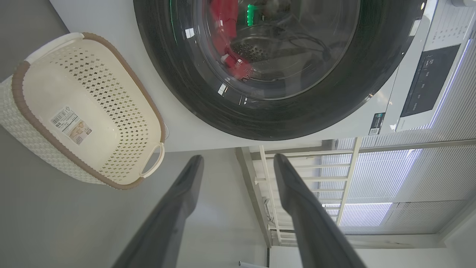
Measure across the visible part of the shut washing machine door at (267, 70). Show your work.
Physical span ~ 46.2 cm
Opposite edges: (157, 70), (394, 70)
Apparent span = 394 - 157 = 237 px
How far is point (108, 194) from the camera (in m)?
0.49
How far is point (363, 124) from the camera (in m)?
0.45
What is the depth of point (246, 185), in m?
2.00
